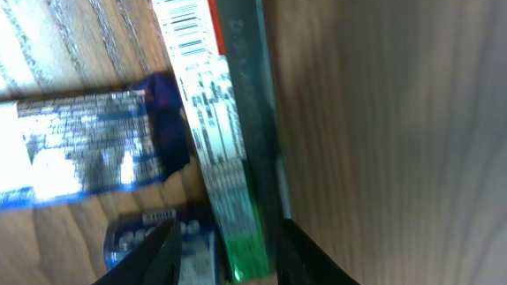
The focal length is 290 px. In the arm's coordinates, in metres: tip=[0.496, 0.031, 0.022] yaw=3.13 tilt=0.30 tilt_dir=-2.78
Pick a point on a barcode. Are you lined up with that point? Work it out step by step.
Barcode: at (184, 22)
Where the gripper would land: (215, 213)
Gap right in the image ≈ -0.010 m
Gap up in the image ≈ 0.065 m
Image right, in the arm's axes = (cos(yaw), sin(yaw)) = (cos(3.13), sin(3.13)) = (-1.000, 0.012)
Image up, in the arm's axes = (-sin(yaw), cos(yaw)) = (-0.012, -1.000)
Move = gap right × image right + gap up × image up = -0.010 × (-1.000, 0.012) + 0.065 × (-0.012, -1.000) = (0.009, -0.065) m
Target = tip + move = (0.496, 0.031) + (0.009, -0.065) = (0.505, -0.034) m
Length of the move = √(0.009² + (-0.065)²) = 0.066 m
Lined up (within 0.02 m)? 0.066 ≥ 0.02, so no
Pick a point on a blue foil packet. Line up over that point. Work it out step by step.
Blue foil packet: at (36, 153)
Where the gripper would land: (215, 213)
Gap right in the image ≈ -0.053 m
Gap up in the image ≈ 0.028 m
Image right, in the arm's axes = (cos(yaw), sin(yaw)) = (cos(3.13), sin(3.13)) = (-1.000, 0.012)
Image up, in the arm's axes = (-sin(yaw), cos(yaw)) = (-0.012, -1.000)
Move = gap right × image right + gap up × image up = -0.053 × (-1.000, 0.012) + 0.028 × (-0.012, -1.000) = (0.053, -0.029) m
Target = tip + move = (0.496, 0.031) + (0.053, -0.029) = (0.549, 0.002) m
Length of the move = √(0.053² + (-0.029)²) = 0.060 m
Lined up already (within 0.02 m)? 0.060 ≥ 0.02, so no
